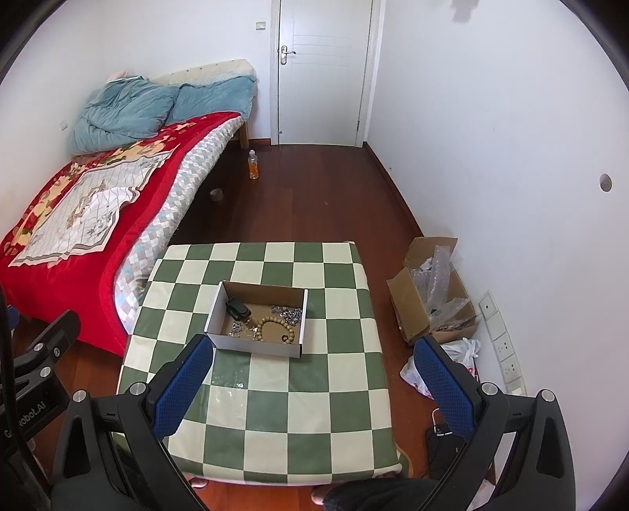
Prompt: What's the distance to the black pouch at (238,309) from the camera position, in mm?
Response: 462

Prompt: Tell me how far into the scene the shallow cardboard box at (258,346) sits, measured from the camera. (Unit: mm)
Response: 426

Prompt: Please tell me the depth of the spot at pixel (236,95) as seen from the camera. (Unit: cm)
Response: 157.1

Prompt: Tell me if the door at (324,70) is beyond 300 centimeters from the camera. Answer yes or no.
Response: no

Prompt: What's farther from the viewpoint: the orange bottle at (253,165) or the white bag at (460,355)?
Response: orange bottle

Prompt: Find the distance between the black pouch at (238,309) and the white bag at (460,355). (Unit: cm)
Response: 73.1

